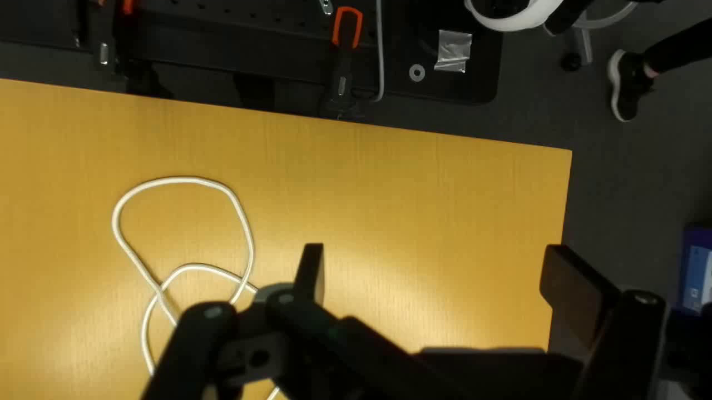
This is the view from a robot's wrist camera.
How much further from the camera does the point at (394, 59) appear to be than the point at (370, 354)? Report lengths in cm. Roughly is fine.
About 37 cm
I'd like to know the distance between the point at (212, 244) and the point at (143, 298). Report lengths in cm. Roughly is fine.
About 10 cm
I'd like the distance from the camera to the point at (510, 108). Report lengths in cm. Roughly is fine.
About 142 cm
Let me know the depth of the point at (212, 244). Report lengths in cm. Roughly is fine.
About 47 cm
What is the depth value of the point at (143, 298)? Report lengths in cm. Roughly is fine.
About 46 cm
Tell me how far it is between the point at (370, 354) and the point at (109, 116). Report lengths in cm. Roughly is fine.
About 46 cm
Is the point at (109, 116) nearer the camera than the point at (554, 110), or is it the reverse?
The point at (109, 116)
